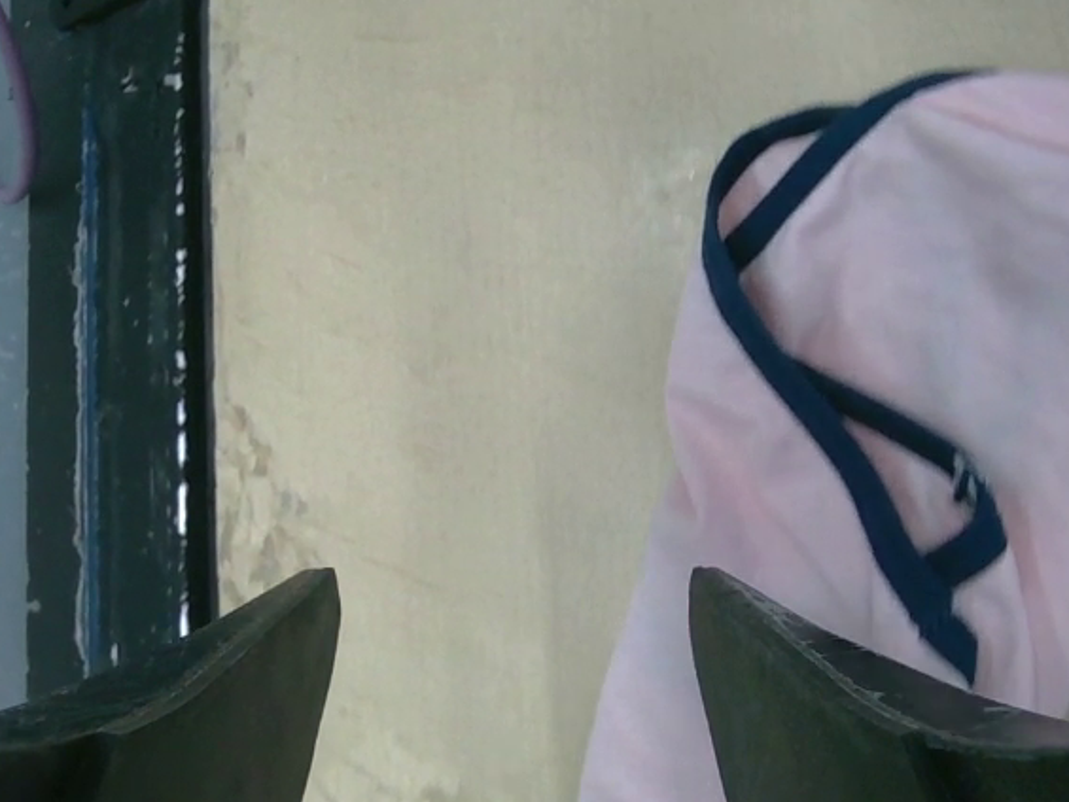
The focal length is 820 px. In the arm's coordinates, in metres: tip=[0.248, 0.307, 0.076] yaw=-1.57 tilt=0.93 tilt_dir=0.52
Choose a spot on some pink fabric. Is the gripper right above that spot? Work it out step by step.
Pink fabric: pixel (1032, 271)
Going straight down, the gripper lands at: (649, 537)
Error right in the image ≈ 0.081 m
Error up in the image ≈ 0.058 m
Image right, in the arm's axes = (cos(yaw), sin(yaw)) = (cos(-1.57), sin(-1.57)) = (0.001, -1.000)
Image up, in the arm's axes = (-sin(yaw), cos(yaw)) = (1.000, 0.001)
Move = error right × image right + error up × image up = 0.081 × (0.001, -1.000) + 0.058 × (1.000, 0.001) = (0.058, -0.081) m
Target = tip + move = (0.248, 0.307) + (0.058, -0.081) = (0.306, 0.226) m
Length of the move = √(0.058² + (-0.081)²) = 0.100 m
Lined up (within 0.02 m)? 0.100 ≥ 0.02, so no
